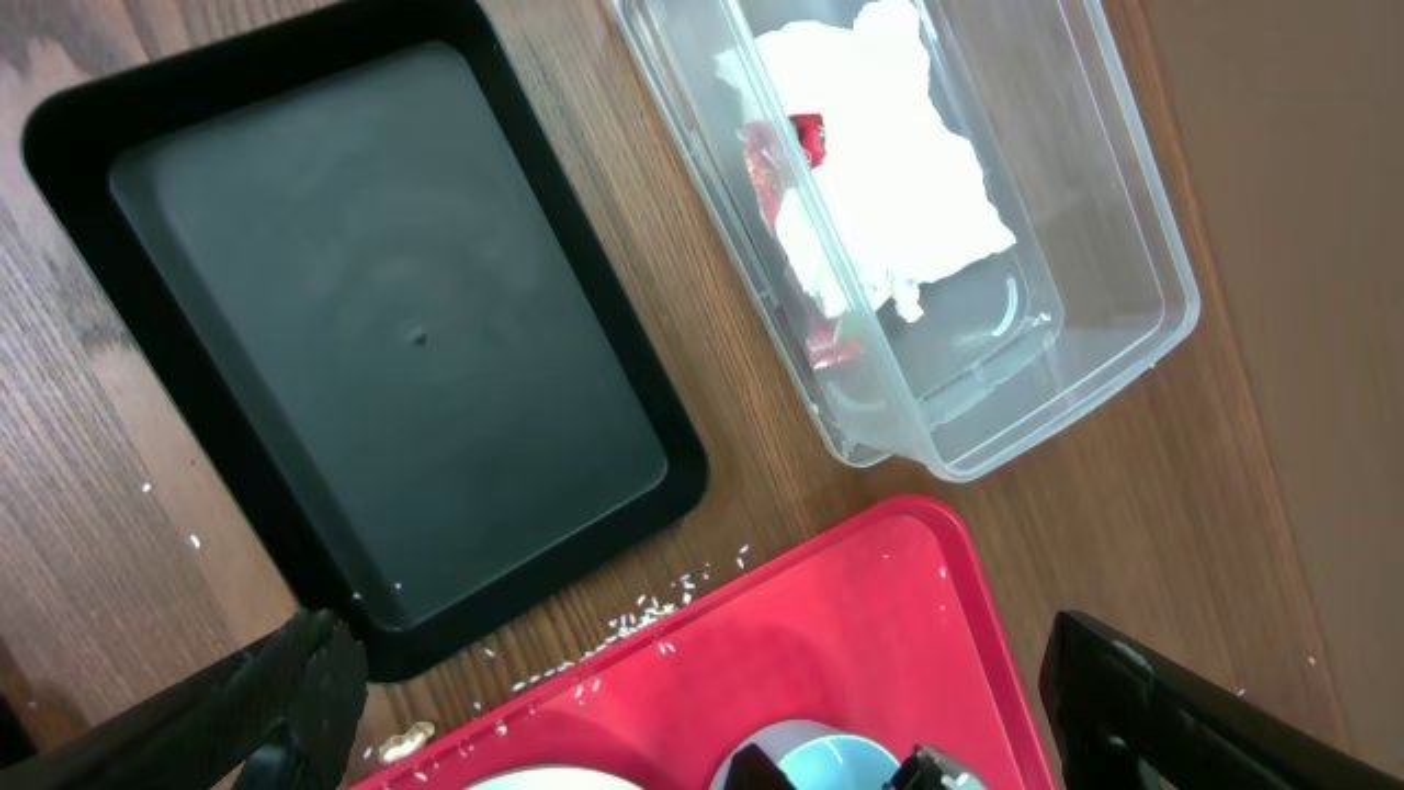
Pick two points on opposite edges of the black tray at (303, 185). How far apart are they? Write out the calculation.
True size: about 28.9 cm
Edges: (227, 43), (551, 590)
Size in pixels = sqrt((551 - 227)^2 + (590 - 43)^2) = 636 px
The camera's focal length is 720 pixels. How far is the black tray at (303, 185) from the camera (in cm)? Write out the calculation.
Distance from the camera = focal length * true size / size in pixels = 720 * 28.9 / 636 = 32.7 cm
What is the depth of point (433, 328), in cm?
34.7
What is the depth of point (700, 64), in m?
0.36
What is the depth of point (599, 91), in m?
0.37
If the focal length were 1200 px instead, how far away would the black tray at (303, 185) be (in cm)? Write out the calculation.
Distance from the camera = focal length * true size / size in pixels = 1200 * 28.9 / 636 = 54.5 cm
